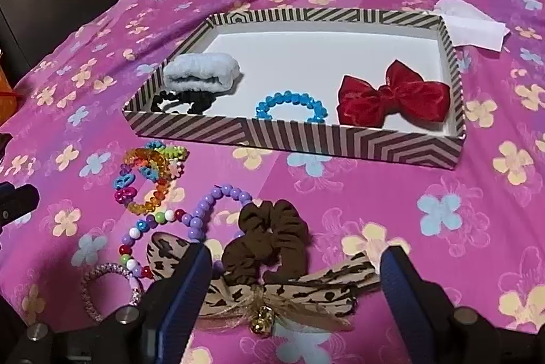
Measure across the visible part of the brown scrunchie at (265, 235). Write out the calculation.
Actual size ≈ 5.7 cm
Edges: (225, 248), (310, 235)
Size in pixels = √((310 - 225)² + (248 - 235)²) = 86 px
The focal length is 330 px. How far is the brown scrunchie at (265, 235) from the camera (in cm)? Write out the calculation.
Depth = focal length × actual size / size in pixels = 330 × 5.7 / 86 = 21.9 cm
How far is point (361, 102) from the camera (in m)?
0.289
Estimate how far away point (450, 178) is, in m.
0.240
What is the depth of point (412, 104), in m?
0.276
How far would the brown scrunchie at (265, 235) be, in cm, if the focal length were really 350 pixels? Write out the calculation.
Depth = focal length × actual size / size in pixels = 350 × 5.7 / 86 = 23.2 cm
